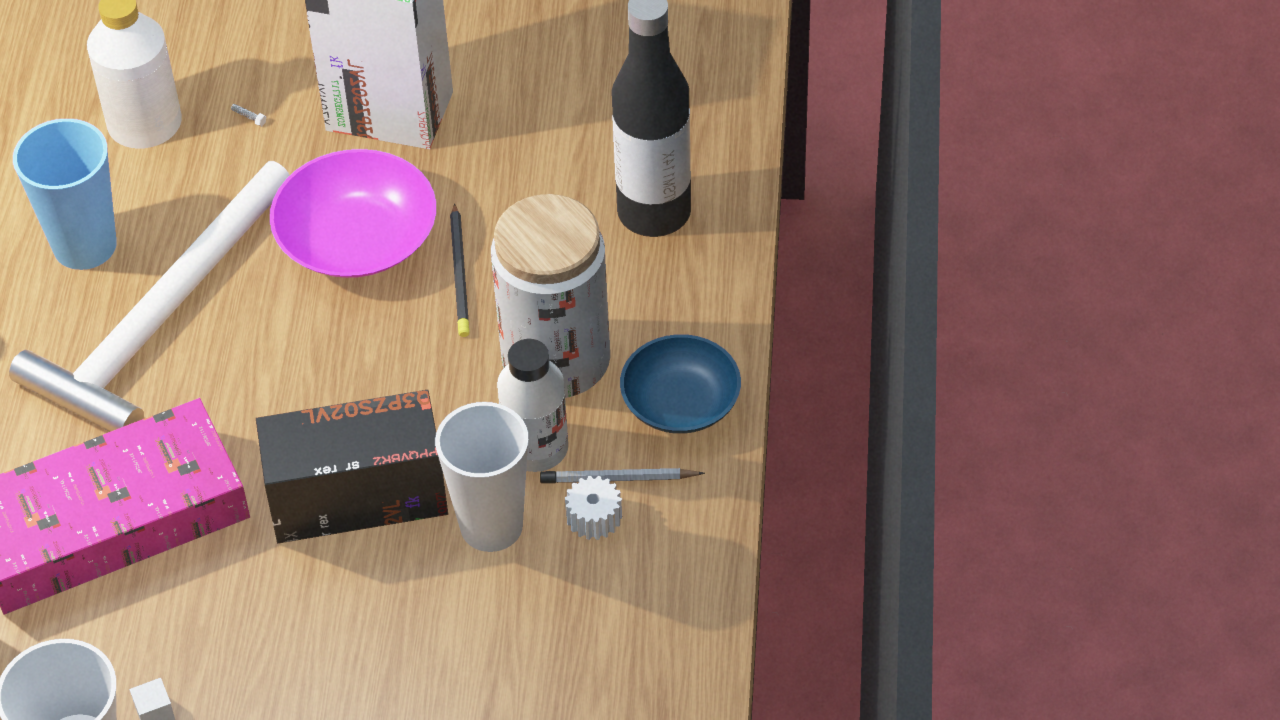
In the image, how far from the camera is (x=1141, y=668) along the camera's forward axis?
2935mm

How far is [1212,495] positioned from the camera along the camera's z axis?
10.045 ft

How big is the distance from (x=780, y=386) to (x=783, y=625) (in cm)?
30.5

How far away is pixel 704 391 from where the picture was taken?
2.244 metres

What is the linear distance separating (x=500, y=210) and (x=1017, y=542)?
2.919 ft

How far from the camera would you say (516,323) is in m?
2.180

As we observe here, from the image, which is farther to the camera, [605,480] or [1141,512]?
[1141,512]

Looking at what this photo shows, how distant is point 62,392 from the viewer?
223.4cm

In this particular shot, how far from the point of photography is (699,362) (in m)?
2.256

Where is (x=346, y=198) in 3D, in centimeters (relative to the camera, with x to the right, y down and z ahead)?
(-23.8, -13.1, 237.1)

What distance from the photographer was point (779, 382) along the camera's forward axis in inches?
124.67

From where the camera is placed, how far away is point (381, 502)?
215.4 centimetres

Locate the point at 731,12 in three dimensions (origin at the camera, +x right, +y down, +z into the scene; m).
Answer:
(0.078, -0.296, 2.497)

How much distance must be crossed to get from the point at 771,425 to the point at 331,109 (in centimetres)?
87.5

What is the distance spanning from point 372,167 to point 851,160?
109.4cm

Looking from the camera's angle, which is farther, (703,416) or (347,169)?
(347,169)

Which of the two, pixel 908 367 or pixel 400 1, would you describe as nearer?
pixel 908 367
